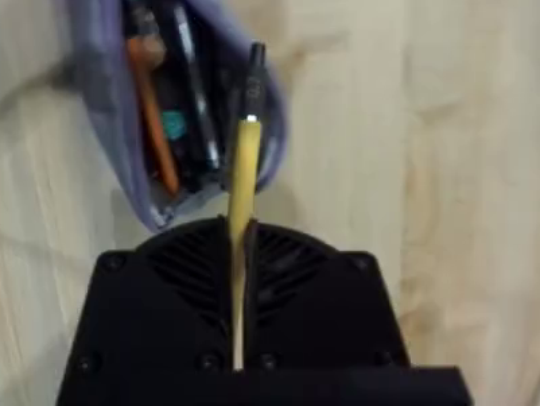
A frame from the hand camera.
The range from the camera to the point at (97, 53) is 0.25m.
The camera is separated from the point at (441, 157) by 0.41m.
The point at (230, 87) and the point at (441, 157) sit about 0.19m from each other.
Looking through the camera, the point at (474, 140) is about 0.42m away.
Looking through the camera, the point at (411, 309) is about 0.46m away.
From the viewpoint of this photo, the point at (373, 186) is 0.41m away.
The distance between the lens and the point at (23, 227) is 0.35m.
